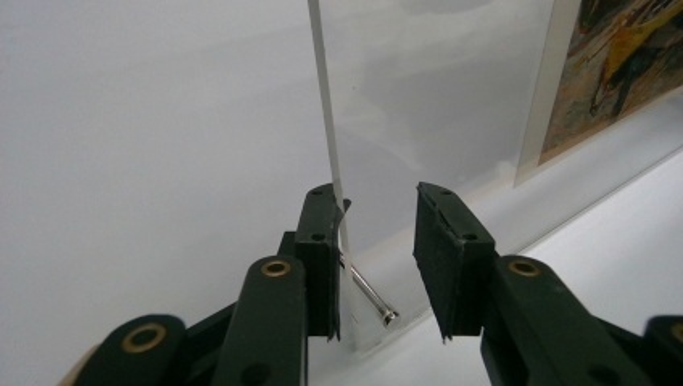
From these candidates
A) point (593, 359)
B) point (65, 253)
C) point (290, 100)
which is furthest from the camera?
point (290, 100)

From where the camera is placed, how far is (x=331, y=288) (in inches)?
3.22

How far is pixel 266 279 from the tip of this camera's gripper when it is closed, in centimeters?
5.1

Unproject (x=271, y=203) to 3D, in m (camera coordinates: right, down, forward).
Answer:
(-0.038, 0.005, 0.189)

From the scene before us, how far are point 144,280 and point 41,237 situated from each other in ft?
0.20

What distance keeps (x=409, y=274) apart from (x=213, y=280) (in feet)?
0.31

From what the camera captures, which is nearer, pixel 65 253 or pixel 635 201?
pixel 65 253

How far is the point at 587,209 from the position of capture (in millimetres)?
204

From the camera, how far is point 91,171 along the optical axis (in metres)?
0.20

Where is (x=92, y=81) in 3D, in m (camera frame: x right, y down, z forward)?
(-0.175, -0.079, 0.244)

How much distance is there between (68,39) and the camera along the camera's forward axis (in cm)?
27.3

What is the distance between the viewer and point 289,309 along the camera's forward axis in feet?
0.20

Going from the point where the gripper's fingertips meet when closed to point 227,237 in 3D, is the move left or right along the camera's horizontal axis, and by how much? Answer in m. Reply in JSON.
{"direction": "left", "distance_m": 0.067}

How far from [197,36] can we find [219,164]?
148mm

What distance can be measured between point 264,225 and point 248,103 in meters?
0.10

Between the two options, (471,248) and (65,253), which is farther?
(65,253)

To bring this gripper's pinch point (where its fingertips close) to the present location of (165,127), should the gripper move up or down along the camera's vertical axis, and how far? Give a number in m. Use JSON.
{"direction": "up", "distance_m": 0.049}

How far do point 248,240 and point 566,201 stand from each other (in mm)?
189

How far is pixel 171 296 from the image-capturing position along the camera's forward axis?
0.15 meters

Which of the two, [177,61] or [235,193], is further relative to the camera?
[177,61]

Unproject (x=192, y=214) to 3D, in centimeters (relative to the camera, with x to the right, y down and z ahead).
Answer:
(-7.8, 1.1, 18.2)

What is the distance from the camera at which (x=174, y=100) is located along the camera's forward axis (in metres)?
0.24

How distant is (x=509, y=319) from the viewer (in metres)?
0.06

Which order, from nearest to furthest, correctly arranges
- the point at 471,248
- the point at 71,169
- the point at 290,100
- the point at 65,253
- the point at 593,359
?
the point at 593,359
the point at 471,248
the point at 65,253
the point at 71,169
the point at 290,100

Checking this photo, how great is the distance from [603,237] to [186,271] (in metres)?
0.22

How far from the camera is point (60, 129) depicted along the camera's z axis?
21.3 cm

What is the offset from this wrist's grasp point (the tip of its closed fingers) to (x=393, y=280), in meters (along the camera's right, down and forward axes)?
(0.017, 0.036, 0.062)
